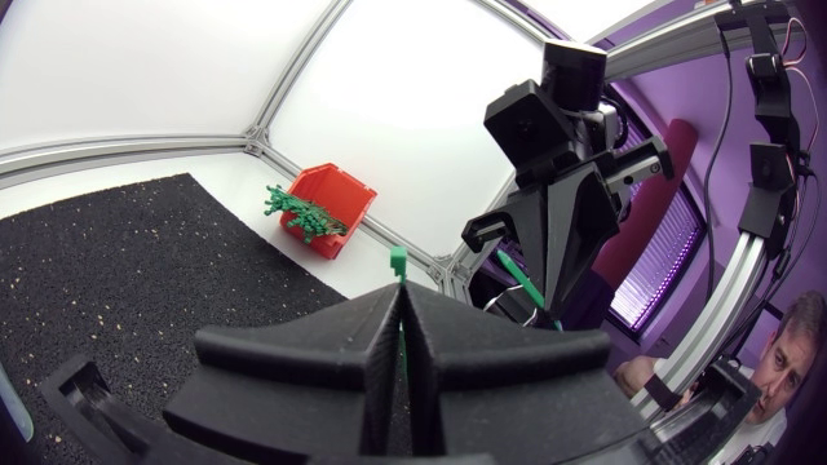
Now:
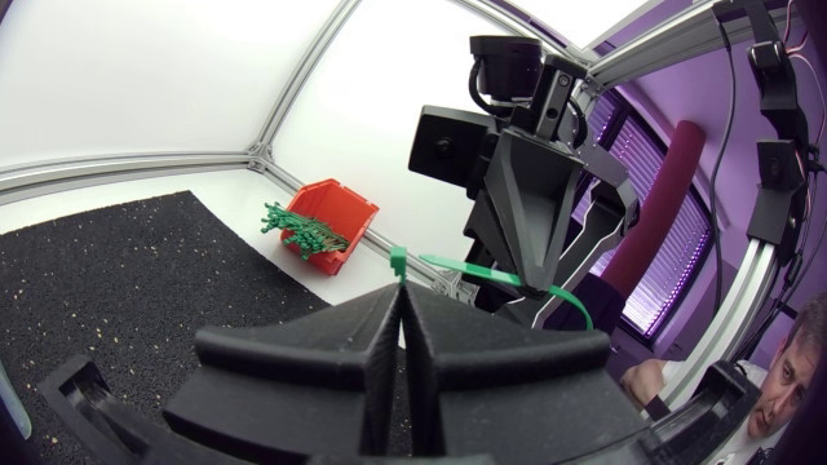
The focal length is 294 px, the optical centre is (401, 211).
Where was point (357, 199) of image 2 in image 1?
[355, 184]
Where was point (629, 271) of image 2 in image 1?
[618, 265]
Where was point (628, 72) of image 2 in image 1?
[626, 70]
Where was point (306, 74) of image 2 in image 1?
[306, 58]
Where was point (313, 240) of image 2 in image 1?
[316, 223]
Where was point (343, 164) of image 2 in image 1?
[340, 149]
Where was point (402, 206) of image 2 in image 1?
[400, 192]
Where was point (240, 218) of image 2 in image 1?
[239, 202]
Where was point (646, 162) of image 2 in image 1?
hidden
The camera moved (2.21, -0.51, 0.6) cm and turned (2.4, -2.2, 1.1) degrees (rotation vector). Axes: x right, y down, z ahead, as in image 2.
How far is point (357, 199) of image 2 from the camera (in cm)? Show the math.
In image 1: (355, 184)
Lens distortion: small
With the camera's turn undone = (355, 184) rotated by (-2.4, 2.2, -1.1) degrees = (366, 197)
Shift in x = 366 - 357 = 9 px, too small to triangulate
Depth by eye ~ 70.3 cm
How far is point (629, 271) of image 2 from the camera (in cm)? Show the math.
In image 1: (618, 265)
Lens distortion: too large to triangulate
Depth by eye ~ 177.1 cm
